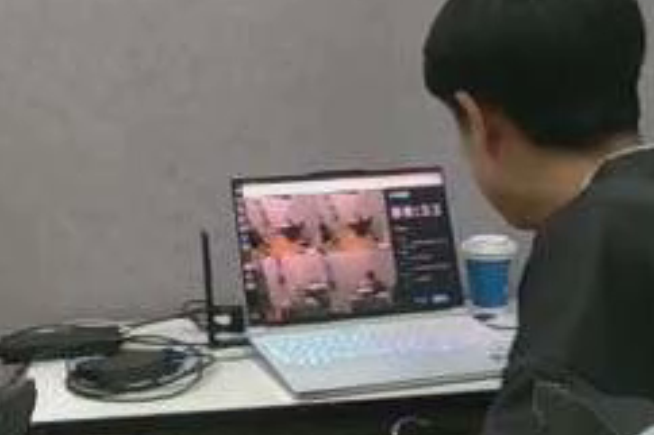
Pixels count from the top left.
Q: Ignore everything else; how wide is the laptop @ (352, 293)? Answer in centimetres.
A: 31.3 centimetres
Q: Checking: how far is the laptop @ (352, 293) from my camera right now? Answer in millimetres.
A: 1288 millimetres
